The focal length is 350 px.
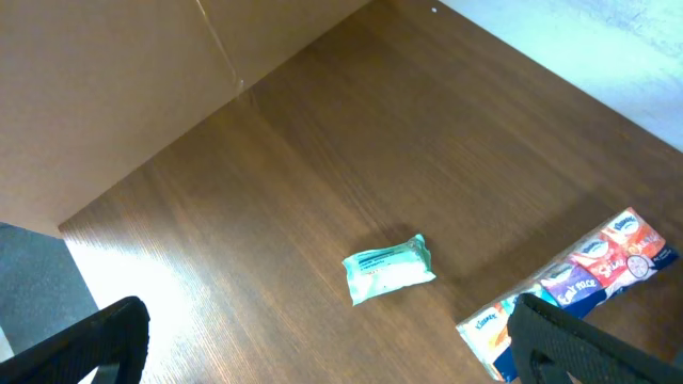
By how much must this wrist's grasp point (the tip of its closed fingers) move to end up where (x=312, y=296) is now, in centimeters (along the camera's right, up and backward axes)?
(-4.1, -11.0, -39.0)

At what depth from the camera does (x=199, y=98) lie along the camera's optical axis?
587 mm

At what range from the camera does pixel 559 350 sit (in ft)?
0.24

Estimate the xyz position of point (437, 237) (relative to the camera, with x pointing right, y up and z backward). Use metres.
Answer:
(0.137, -0.064, -0.502)

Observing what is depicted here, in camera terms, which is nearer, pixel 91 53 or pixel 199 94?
pixel 91 53

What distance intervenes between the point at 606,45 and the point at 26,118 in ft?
2.61

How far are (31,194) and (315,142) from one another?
428 mm

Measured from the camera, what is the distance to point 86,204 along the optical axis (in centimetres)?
57.8

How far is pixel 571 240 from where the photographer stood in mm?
481

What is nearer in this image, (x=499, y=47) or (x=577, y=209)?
(x=577, y=209)

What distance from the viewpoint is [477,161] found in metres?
0.54

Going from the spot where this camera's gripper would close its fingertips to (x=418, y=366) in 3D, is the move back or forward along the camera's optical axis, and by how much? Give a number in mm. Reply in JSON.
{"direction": "forward", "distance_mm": 343}

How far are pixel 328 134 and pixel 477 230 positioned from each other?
281 mm

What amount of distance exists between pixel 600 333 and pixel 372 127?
0.54 metres

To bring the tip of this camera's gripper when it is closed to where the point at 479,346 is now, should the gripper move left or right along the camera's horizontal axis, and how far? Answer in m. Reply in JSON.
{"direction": "right", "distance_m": 0.159}

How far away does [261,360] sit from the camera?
0.46m

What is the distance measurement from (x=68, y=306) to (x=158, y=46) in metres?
1.31

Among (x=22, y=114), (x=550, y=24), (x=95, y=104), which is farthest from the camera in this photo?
(x=550, y=24)

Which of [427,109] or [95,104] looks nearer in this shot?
[95,104]

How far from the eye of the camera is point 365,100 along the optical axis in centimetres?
60.8

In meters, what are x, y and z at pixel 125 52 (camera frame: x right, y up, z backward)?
(-0.289, 0.187, -0.458)

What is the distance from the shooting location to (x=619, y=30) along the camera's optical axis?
1.561 ft

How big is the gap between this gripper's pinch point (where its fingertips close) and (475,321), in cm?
36.8

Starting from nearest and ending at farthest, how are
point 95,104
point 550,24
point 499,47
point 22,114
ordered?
point 22,114, point 95,104, point 550,24, point 499,47

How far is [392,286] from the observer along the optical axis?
456 mm

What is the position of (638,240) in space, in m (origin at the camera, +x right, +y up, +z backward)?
(0.361, -0.058, -0.417)

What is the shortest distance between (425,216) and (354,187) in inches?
4.57
